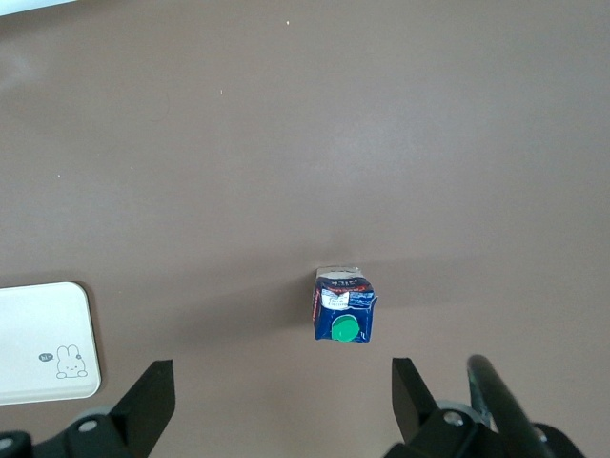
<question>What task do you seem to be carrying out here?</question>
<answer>I seem to be getting ready to pick up something from the surface in front of me.</answer>
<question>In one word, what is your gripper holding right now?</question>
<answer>Nothing</answer>
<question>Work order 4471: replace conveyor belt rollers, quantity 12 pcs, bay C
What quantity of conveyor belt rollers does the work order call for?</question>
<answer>12 pcs</answer>
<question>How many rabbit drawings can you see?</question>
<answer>Just one</answer>
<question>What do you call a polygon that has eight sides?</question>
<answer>A polygon with eight sides is called an octagon.</answer>
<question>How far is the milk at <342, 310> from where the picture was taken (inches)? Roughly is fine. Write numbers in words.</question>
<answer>seventeen inches</answer>
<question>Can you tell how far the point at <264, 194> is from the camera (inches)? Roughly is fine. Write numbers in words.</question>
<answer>twenty-five inches</answer>
